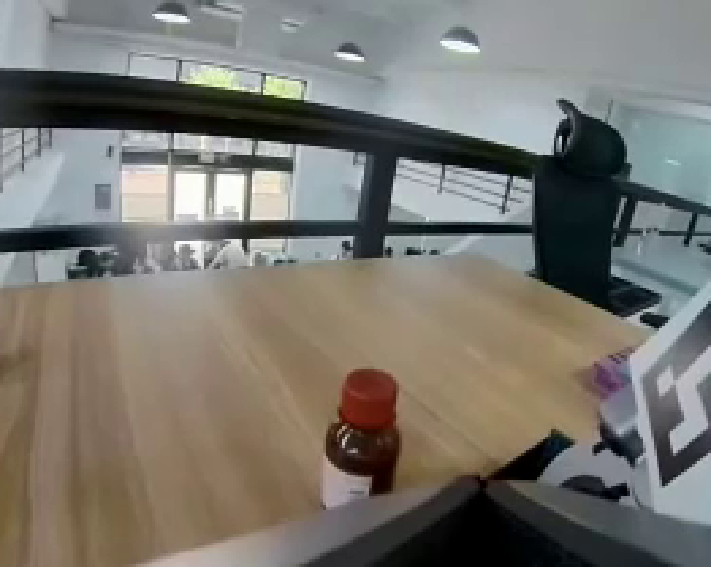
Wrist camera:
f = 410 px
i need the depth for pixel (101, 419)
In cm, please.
31.3 cm
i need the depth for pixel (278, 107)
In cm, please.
68.8 cm
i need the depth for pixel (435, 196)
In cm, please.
619.7 cm
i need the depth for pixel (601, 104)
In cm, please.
421.6 cm
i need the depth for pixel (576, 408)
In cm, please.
38.0 cm
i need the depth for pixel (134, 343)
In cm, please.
41.9 cm
